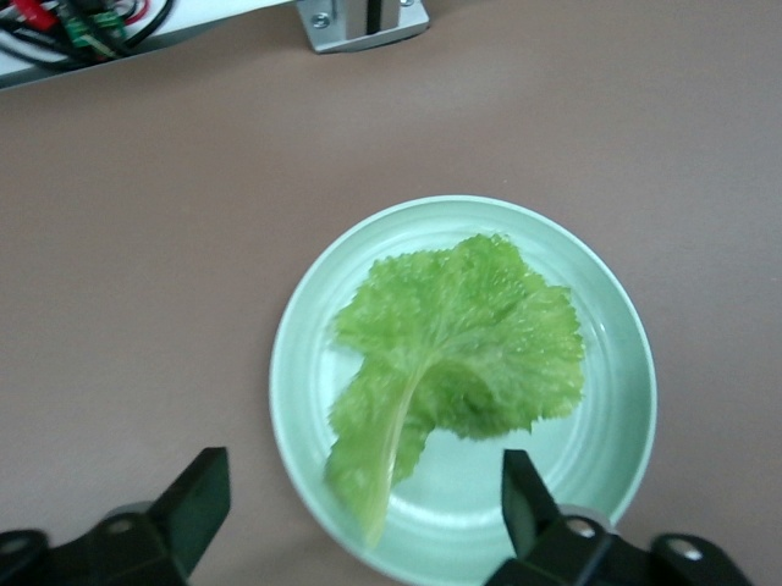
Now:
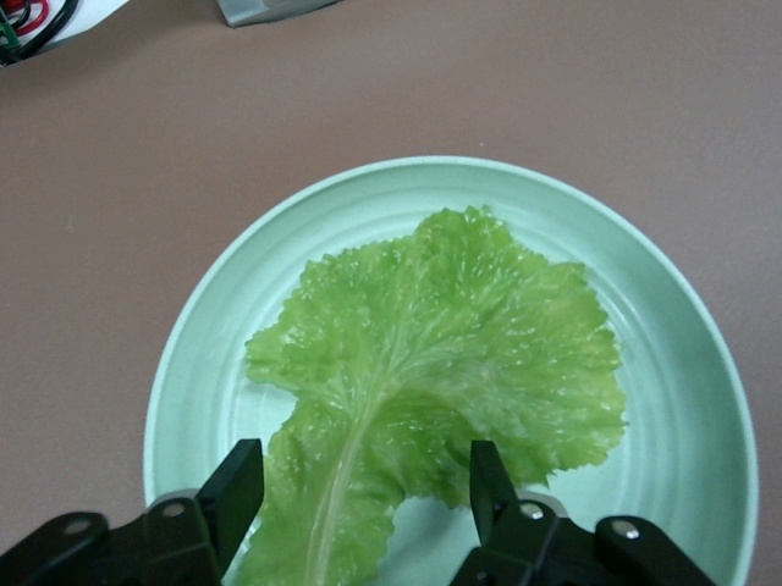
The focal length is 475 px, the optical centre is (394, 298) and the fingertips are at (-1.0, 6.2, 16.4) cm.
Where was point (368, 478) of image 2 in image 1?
[412, 415]
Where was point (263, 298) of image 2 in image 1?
[342, 284]
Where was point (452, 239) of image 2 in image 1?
[482, 258]
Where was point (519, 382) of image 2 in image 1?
[518, 362]
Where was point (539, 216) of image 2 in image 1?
[542, 246]
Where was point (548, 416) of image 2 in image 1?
[536, 386]
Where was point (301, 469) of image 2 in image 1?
[370, 405]
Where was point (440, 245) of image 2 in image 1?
[474, 262]
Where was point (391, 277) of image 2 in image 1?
[435, 279]
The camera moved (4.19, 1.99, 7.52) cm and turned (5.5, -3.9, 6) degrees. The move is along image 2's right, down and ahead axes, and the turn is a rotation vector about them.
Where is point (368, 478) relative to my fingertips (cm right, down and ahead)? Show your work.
Match in image 1: (412, 415)
Lens distortion: small
Corrected for the turn = (412, 415) rotated by (-5.5, 3.9, -6) degrees = (461, 461)
Disparity in x = 461 - 368 = 93 px
Pixels from centre = 461 - 394 = 67 px
Depth = (focal length × move right - pixels from centre × move ahead) / disparity = (475 × 4.19 - 67 × 7.52) / 93 = (1990.25 - 503.84) / 93 = 1486.41 / 93 = 16.0 cm
Right of the camera = (x - centre x) × depth / focal length = (368 - 394) × 16.0 / 475 = -0.9 cm
Down from the camera = (y - centre y) × depth / focal length = (478 - 298) × 16.0 / 475 = 6.1 cm
Offset = (right, down, depth) - fingertips = (-0.9, 6.1, 16.0) - (-1.0, 6.2, 16.4) = (0.1, -0.1, -0.4) cm
Between the fingers? yes
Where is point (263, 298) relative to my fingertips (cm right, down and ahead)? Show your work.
Match in image 1: (342, 284)
Lens distortion: small
Corrected for the turn = (342, 284) rotated by (-5.5, 3.9, -6) degrees = (376, 333)
Disparity in x = 376 - 263 = 113 px
Pixels from centre = 376 - 394 = -18 px
Depth = (focal length × move right - pixels from centre × move ahead) / disparity = (475 × 4.19 - (-18) × 7.52) / 113 = (1990.25 - (-135.36)) / 113 = 2125.61 / 113 = 18.8 cm
Right of the camera = (x - centre x) × depth / focal length = (263 - 394) × 18.8 / 475 = -5.2 cm
Down from the camera = (y - centre y) × depth / focal length = (298 - 298) × 18.8 / 475 = 0.0 cm
Offset = (right, down, depth) - fingertips = (-5.2, 0.0, 18.8) - (-1.0, 6.2, 16.4) = (-4.2, -6.2, 2.4) cm
Between the fingers? no
